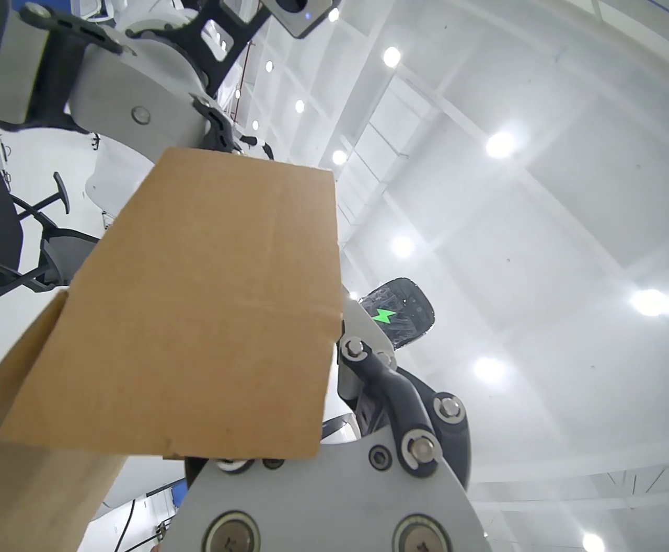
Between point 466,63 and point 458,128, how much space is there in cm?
110.9

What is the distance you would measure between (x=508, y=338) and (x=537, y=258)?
1.565 metres

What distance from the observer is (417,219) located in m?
5.560

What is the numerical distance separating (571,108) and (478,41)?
77.41 inches

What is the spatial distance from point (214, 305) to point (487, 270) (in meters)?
5.598

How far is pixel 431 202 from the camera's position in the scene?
17.252 feet

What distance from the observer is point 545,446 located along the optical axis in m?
4.285

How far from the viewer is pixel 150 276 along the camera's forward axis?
0.071 metres

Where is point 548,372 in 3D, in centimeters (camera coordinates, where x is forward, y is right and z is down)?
(418.8, 393.1, 157.4)

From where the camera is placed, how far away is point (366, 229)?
260.59 inches

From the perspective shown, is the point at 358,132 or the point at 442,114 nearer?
the point at 442,114

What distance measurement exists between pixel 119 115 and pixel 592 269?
17.957ft

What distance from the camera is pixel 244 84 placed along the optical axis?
6890 millimetres

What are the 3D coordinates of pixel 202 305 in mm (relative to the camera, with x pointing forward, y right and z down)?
(68, -34, 6)

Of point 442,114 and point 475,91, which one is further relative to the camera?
point 442,114

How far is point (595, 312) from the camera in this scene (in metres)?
3.612

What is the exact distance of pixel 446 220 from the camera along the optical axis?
16.751 feet

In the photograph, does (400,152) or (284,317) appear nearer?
(284,317)

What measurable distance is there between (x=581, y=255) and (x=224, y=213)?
543.7 cm

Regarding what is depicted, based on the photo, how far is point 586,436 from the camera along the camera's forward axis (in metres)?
3.778

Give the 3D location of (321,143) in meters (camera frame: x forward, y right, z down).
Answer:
(6.360, -0.105, -3.593)

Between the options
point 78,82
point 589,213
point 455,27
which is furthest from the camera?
point 455,27

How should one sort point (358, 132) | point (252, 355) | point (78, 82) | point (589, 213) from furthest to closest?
point (358, 132) → point (589, 213) → point (78, 82) → point (252, 355)
